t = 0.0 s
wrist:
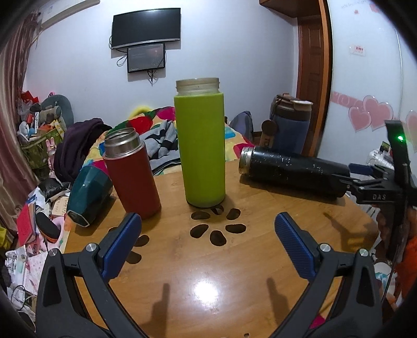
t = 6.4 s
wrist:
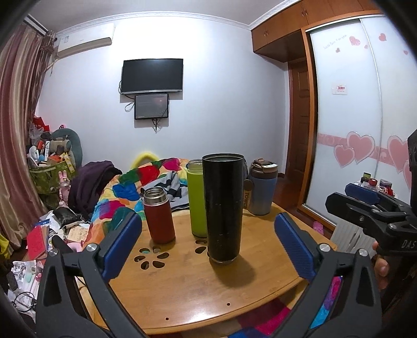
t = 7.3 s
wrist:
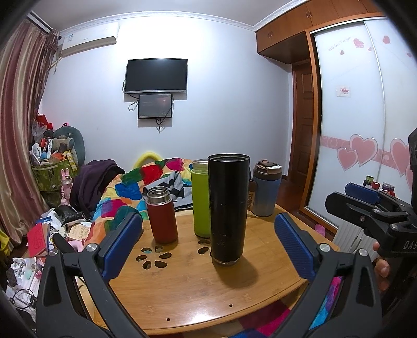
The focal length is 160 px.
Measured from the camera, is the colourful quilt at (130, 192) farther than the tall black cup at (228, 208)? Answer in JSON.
{"estimate": true}
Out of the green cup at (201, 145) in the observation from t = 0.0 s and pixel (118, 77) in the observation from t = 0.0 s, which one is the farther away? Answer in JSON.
{"estimate": "pixel (118, 77) in the observation from t = 0.0 s"}
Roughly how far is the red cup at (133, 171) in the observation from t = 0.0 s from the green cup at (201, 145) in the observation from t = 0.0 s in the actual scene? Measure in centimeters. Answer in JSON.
{"estimate_cm": 8.9}
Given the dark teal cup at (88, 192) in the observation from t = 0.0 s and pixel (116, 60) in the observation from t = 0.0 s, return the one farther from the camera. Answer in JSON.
{"estimate": "pixel (116, 60) in the observation from t = 0.0 s"}
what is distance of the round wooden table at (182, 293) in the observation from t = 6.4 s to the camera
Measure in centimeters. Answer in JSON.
{"estimate_cm": 20.3}
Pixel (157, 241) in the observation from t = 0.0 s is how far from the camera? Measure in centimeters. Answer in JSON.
{"estimate_cm": 18.7}
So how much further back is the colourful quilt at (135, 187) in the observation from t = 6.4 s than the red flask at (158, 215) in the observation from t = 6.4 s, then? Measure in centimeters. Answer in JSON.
{"estimate_cm": 53.8}
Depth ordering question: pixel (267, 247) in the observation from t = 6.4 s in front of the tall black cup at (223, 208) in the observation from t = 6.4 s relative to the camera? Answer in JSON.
{"estimate": false}
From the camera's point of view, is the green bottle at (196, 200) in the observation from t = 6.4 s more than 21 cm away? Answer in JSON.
{"estimate": true}
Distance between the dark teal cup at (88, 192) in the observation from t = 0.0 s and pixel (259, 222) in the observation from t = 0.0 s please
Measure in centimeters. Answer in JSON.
{"estimate_cm": 26.0}
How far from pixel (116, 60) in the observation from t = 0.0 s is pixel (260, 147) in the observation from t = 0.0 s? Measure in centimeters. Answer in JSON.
{"estimate_cm": 179.9}
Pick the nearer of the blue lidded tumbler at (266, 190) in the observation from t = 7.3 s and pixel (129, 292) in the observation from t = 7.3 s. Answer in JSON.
{"estimate": "pixel (129, 292) in the observation from t = 7.3 s"}
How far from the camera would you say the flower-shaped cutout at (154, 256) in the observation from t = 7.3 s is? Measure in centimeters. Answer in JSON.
{"estimate_cm": 28.9}
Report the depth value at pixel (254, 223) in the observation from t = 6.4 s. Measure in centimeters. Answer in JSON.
{"estimate_cm": 40.8}
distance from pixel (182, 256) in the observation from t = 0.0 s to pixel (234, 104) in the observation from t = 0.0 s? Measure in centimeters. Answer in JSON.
{"estimate_cm": 201.1}
